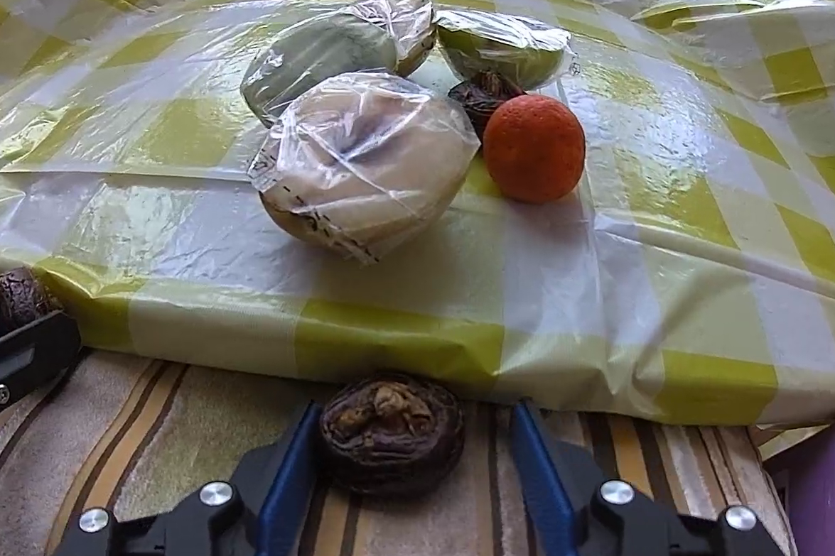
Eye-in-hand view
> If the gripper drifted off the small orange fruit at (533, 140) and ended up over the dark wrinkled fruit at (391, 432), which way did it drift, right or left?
left
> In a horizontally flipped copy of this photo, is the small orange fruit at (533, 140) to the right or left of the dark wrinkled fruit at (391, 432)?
left
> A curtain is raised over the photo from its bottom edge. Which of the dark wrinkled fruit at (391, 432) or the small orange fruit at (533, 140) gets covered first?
the dark wrinkled fruit
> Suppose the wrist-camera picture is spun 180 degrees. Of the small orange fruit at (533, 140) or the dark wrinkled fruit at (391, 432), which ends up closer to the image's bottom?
the small orange fruit
